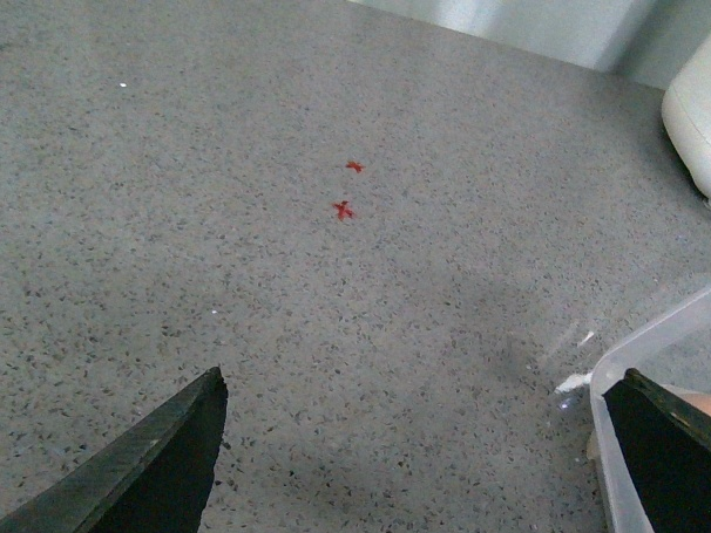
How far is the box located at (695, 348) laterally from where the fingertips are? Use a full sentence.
Compared with the fingertips, the box located at (695, 348) sits off to the side by 18.3 cm right.

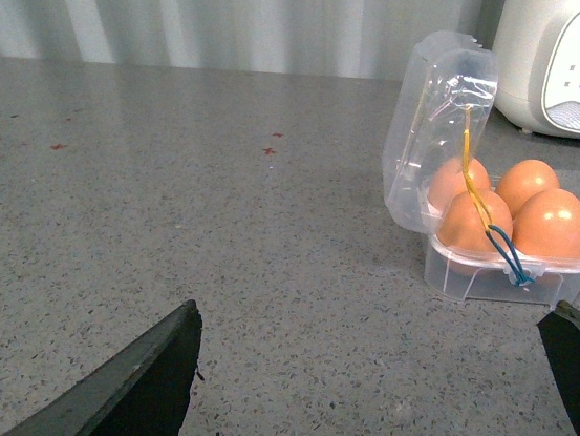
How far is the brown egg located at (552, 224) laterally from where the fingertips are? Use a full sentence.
Compared with the fingertips, the brown egg located at (552, 224) sits off to the side by 11.1 cm right.

